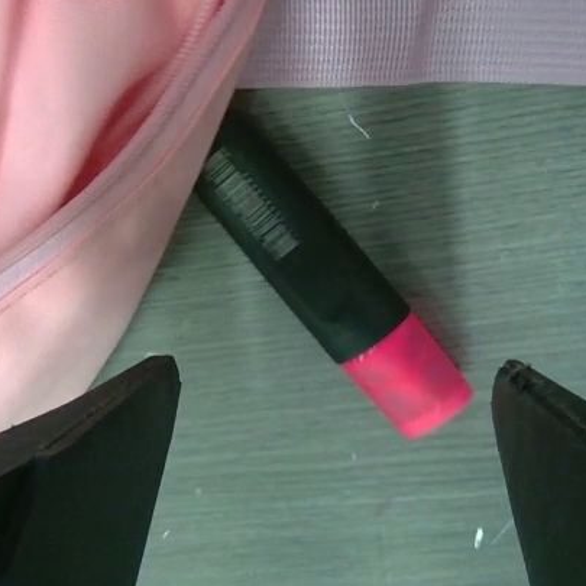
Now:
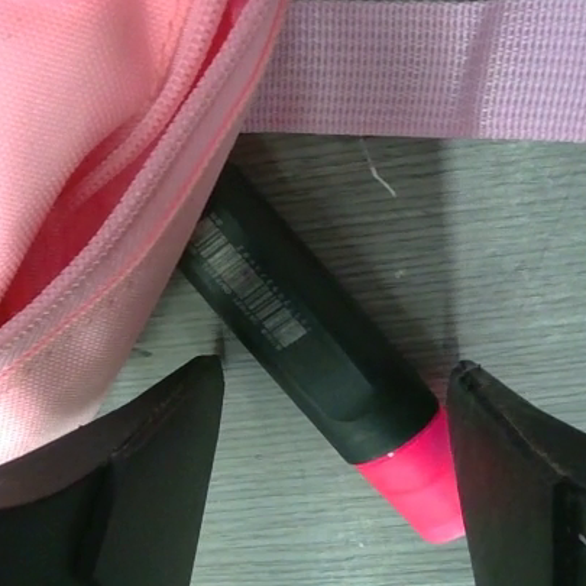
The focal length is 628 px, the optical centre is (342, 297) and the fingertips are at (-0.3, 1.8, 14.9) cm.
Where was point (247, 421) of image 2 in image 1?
[254, 337]
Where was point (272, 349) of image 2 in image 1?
[271, 259]
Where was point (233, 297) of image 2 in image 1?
[240, 216]
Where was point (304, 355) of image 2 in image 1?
[296, 264]
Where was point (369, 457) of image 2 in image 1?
[352, 355]
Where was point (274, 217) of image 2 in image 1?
[276, 157]
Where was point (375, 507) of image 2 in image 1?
[367, 419]
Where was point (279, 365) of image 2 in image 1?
[277, 273]
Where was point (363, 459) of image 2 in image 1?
[348, 357]
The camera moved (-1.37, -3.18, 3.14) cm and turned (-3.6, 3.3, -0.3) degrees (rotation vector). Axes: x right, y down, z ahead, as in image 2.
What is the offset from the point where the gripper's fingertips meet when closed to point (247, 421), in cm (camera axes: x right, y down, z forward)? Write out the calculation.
Match in image 1: (254, 337)
Lens distortion: small
Corrected for the turn = (254, 337) rotated by (3.6, -3.3, 0.3) degrees = (217, 297)
Shift in y = 297 - 421 = -124 px
Pixels from centre = 297 - 297 = 0 px
Depth = (focal length * move down - pixels from centre * move ahead) / shift = (628 * (-3.18) - 0 * 3.14) / (-124) = (-1997.04 - 0) / (-124) = -1997.04 / (-124) = 16.1 cm
Right of the camera = (x - centre x) * depth / focal length = (247 - 342) * 16.1 / 628 = -2.4 cm
Down from the camera = (y - centre y) * depth / focal length = (421 - 297) * 16.1 / 628 = 3.2 cm
Offset = (right, down, depth) - fingertips = (-2.4, 3.2, 16.1) - (-0.3, 1.8, 14.9) = (-2.1, 1.4, 1.2) cm
Is that point where the fingertips would close? maybe
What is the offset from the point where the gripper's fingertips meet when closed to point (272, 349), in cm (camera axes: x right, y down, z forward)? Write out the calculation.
Match in image 1: (271, 259)
Lens distortion: small
Corrected for the turn = (271, 259) rotated by (3.6, -3.3, 0.3) degrees = (234, 218)
Shift in y = 218 - 349 = -131 px
Pixels from centre = 218 - 297 = -79 px
Depth = (focal length * move down - pixels from centre * move ahead) / shift = (628 * (-3.18) - (-79) * 3.14) / (-131) = (-1997.04 - (-248.06)) / (-131) = -1748.98 / (-131) = 13.4 cm
Right of the camera = (x - centre x) * depth / focal length = (272 - 342) * 13.4 / 628 = -1.5 cm
Down from the camera = (y - centre y) * depth / focal length = (349 - 297) * 13.4 / 628 = 1.1 cm
Offset = (right, down, depth) - fingertips = (-1.5, 1.1, 13.4) - (-0.3, 1.8, 14.9) = (-1.2, -0.7, -1.5) cm
Is that point where the fingertips would close? maybe
